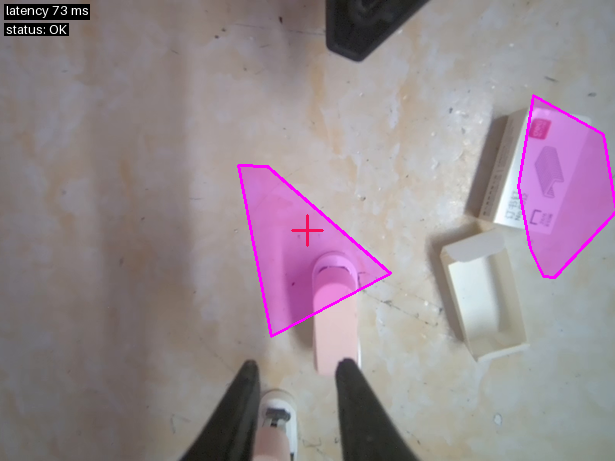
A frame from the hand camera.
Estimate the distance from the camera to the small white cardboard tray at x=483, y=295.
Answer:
Depth: 16.1 cm.
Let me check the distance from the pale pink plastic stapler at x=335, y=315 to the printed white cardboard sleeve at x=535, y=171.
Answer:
About 12.0 cm.
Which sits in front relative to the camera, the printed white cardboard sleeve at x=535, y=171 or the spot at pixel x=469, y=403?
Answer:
The nearer one is the printed white cardboard sleeve at x=535, y=171.
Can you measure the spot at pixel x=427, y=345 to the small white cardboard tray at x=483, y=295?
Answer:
Looks like 4.4 cm.
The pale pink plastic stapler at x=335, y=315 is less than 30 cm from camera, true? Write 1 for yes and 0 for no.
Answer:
1
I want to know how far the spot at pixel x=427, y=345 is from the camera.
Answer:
Close to 17.1 cm.
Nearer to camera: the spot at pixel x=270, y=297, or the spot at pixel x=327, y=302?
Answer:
Going with the spot at pixel x=327, y=302.
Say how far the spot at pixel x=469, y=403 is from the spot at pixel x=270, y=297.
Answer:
Around 14.5 cm, point to point.
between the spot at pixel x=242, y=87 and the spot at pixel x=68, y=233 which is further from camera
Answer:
the spot at pixel x=68, y=233
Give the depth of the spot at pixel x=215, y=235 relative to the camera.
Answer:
Roughly 16.9 cm.
